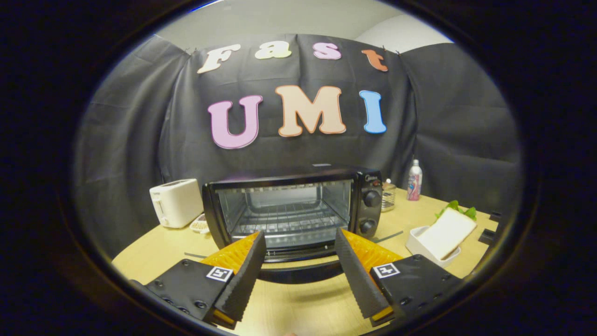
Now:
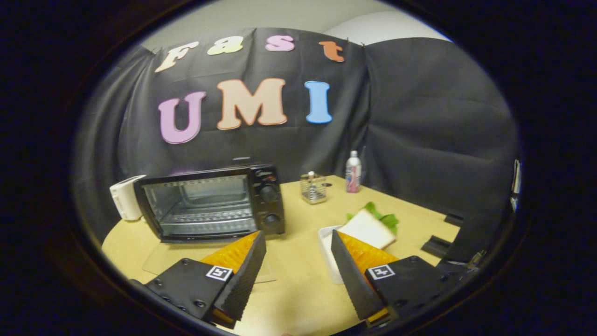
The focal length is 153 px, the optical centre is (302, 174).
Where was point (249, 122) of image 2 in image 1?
[310, 130]
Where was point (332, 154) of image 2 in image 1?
[388, 164]
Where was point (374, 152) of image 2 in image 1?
[423, 162]
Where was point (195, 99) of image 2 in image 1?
[251, 103]
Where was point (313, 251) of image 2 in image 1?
[404, 253]
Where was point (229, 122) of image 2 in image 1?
[290, 129]
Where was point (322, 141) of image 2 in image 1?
[379, 151]
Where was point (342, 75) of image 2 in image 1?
[389, 84]
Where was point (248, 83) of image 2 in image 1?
[306, 90]
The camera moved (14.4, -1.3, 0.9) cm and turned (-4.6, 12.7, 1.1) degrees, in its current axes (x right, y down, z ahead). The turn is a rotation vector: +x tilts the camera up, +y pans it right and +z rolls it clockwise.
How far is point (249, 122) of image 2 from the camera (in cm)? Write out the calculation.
In image 1: (310, 130)
Lens distortion: too large to triangulate
Depth by eye ≈ 70.1 cm
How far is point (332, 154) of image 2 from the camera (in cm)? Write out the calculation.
In image 1: (388, 164)
Lens distortion: too large to triangulate
Depth by eye ≈ 90.2 cm
